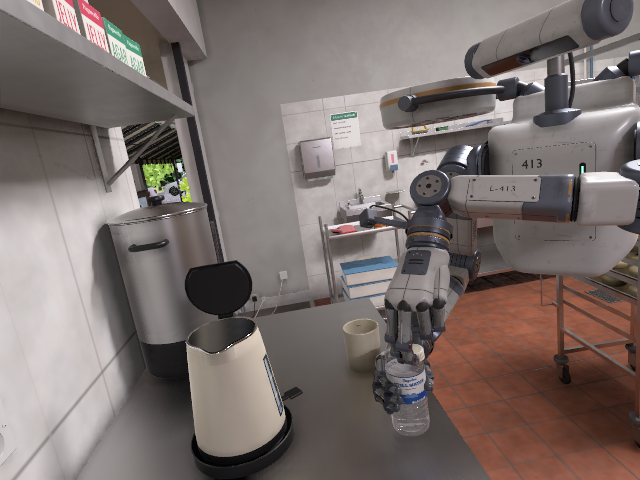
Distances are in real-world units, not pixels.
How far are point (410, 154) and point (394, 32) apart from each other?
1067mm

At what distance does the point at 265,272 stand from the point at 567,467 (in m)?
2.740

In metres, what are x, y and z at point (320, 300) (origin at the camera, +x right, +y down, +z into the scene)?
(0.005, 0.587, 3.872)

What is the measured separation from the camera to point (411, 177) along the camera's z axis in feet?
12.392

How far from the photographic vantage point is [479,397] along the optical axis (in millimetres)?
2125

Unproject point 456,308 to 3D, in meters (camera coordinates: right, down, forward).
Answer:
(1.110, 0.557, 3.247)

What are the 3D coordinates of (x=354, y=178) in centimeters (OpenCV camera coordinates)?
(32.2, -57.3, 372.1)

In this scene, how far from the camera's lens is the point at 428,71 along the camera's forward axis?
3610mm

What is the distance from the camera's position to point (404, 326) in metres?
0.498

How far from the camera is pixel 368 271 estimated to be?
2.917m

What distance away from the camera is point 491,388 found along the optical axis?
2184 millimetres

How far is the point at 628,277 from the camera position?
162.2cm

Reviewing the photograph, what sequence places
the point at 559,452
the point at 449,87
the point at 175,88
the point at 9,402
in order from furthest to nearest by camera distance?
1. the point at 175,88
2. the point at 559,452
3. the point at 449,87
4. the point at 9,402

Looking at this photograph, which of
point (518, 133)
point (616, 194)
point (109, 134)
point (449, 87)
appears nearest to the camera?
point (616, 194)

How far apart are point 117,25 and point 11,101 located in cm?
230.7

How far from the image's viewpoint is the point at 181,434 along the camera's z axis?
2.486 feet

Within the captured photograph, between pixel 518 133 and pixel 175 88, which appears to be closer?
pixel 518 133

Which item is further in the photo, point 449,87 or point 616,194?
point 449,87

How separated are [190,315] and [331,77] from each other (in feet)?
10.095

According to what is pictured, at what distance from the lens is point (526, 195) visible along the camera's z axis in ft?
1.644

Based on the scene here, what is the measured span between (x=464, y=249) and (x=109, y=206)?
886 mm

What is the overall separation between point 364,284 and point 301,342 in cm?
190.7

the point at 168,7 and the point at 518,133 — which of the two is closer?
the point at 518,133
